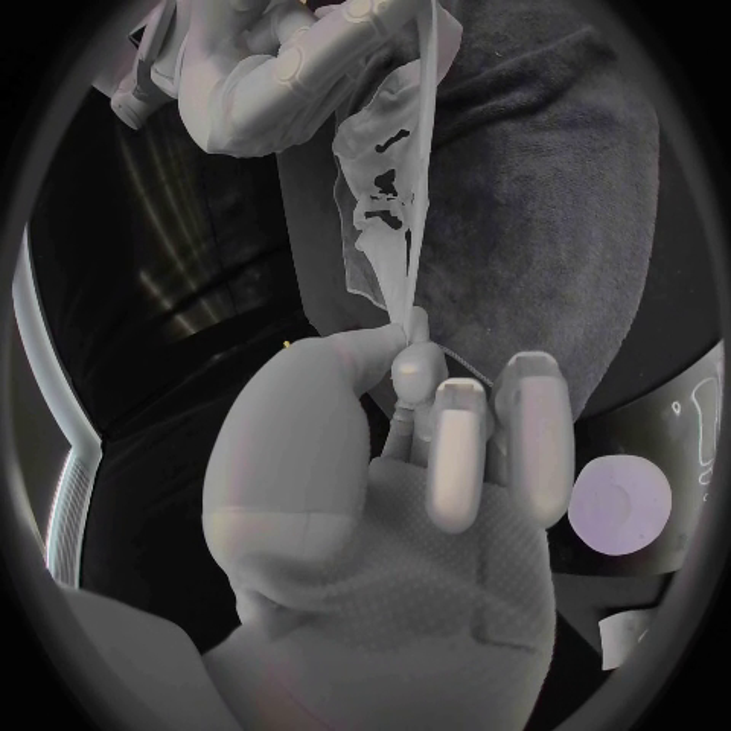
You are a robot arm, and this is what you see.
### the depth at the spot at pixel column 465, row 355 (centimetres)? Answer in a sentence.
From the lens, the spot at pixel column 465, row 355 is about 17.1 cm away.

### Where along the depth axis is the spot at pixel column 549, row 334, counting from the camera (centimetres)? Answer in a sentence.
The estimated depth of the spot at pixel column 549, row 334 from the camera is 10.3 cm.

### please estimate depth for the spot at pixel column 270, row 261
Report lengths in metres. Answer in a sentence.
The distance from the camera to the spot at pixel column 270, row 261 is 0.975 m.

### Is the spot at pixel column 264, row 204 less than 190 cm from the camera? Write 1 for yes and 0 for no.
1

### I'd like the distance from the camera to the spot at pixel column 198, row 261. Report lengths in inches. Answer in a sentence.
The depth of the spot at pixel column 198, row 261 is 30.1 in.

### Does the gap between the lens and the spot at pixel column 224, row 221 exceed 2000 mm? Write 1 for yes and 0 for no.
0

